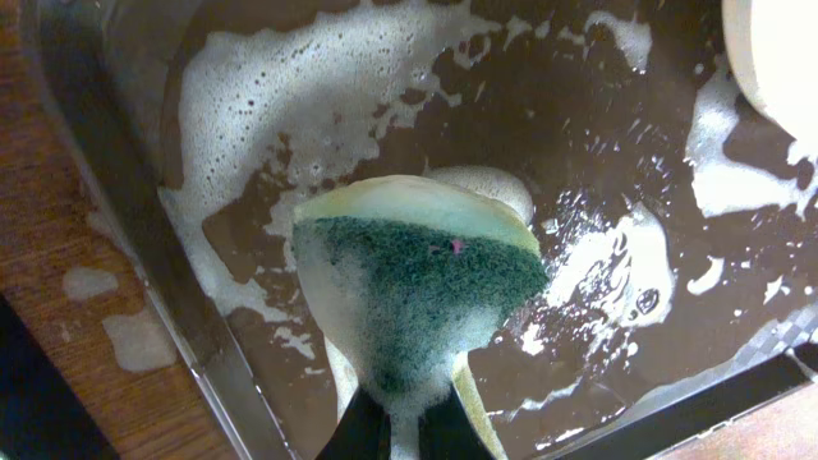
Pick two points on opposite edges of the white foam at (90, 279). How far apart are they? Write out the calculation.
Real size ≈ 1.7 cm
Endpoints: (63, 289), (110, 273)
Size in pixels = √((110 - 63)² + (289 - 273)²) = 50 px
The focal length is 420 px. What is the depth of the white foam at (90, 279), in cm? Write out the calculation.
Distance from the camera = focal length · real size / size in pixels = 420 · 1.7 / 50 = 14.3 cm
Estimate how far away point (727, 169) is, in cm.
20.5
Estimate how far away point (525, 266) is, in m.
0.079
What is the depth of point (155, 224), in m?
0.142
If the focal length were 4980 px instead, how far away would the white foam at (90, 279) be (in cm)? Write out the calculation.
Distance from the camera = focal length · real size / size in pixels = 4980 · 1.7 / 50 = 169.3 cm
